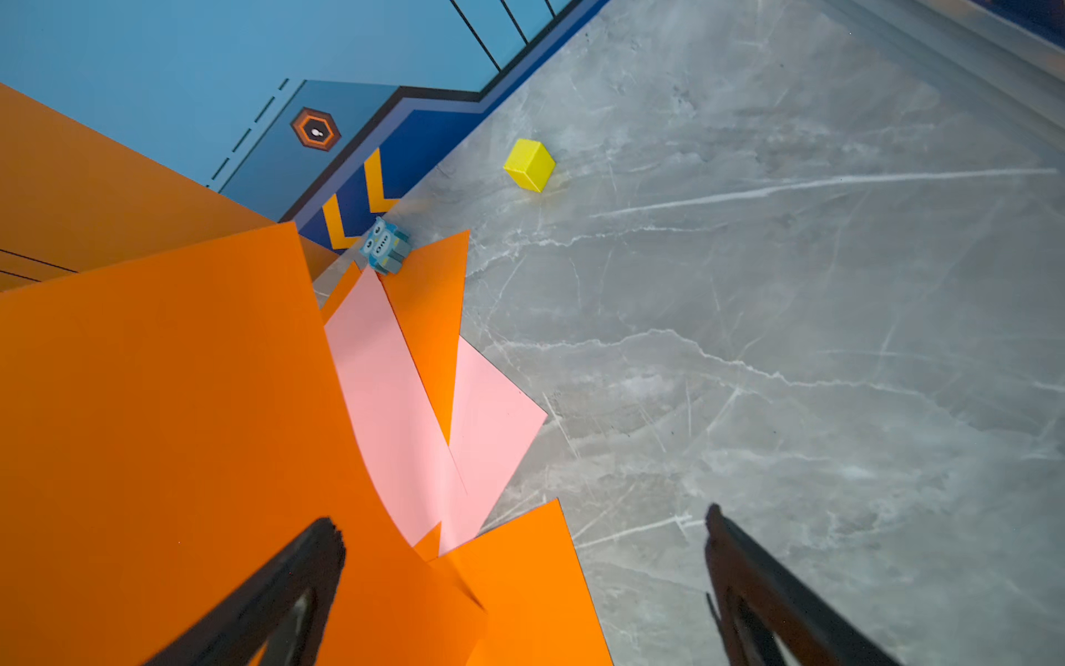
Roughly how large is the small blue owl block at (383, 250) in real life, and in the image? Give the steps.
Real size ≈ 5.4 cm
Edge pixels: (373, 269), (396, 227)
Size in the image = √((396 - 373)² + (269 - 227)²) = 48 px
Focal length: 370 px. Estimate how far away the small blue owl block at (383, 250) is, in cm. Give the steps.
Distance from the camera = focal length × real size / size in the image = 370 × 5.4 / 48 = 41.6 cm
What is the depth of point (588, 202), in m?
0.32
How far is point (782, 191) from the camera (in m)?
0.24
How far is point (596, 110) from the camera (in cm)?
34.2
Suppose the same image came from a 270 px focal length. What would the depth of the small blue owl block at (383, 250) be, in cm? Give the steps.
Distance from the camera = focal length × real size / size in the image = 270 × 5.4 / 48 = 30.4 cm
